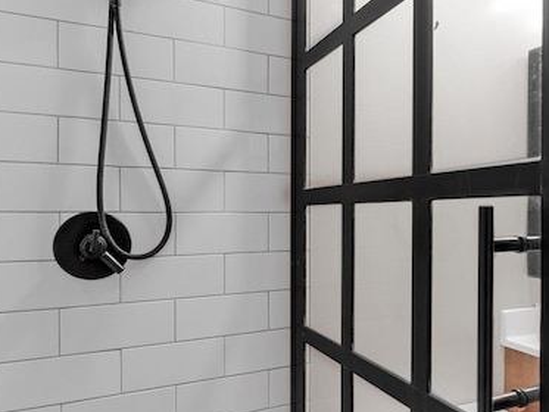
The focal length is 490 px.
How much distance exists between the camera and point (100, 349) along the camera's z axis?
3.88ft

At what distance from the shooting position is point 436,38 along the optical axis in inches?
31.5

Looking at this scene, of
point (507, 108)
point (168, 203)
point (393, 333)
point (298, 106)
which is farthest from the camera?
point (298, 106)

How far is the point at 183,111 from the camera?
4.15 ft

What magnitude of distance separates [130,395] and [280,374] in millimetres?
388

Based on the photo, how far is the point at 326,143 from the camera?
3.92ft

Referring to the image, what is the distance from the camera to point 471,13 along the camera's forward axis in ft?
2.41

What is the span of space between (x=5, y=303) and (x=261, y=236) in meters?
0.60

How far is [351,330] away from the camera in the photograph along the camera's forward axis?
1046 millimetres

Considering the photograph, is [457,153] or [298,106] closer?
[457,153]

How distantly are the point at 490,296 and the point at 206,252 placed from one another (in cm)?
81

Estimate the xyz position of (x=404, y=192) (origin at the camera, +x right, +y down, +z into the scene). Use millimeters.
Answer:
(232, -25, 861)

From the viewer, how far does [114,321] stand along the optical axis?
1.19 metres

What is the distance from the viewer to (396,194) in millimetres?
885

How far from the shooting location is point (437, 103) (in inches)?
31.1

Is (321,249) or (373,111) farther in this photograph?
(321,249)

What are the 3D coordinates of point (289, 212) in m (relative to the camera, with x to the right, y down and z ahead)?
(0.04, 0.02, 1.37)

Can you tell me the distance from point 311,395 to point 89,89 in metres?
0.92

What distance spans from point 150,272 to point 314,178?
18.2 inches

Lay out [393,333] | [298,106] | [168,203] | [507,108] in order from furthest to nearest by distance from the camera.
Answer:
[298,106], [168,203], [393,333], [507,108]

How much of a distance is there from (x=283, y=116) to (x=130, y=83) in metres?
0.43

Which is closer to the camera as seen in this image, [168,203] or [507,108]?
[507,108]

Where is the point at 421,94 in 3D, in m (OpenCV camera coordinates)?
(0.25, -0.19, 0.82)
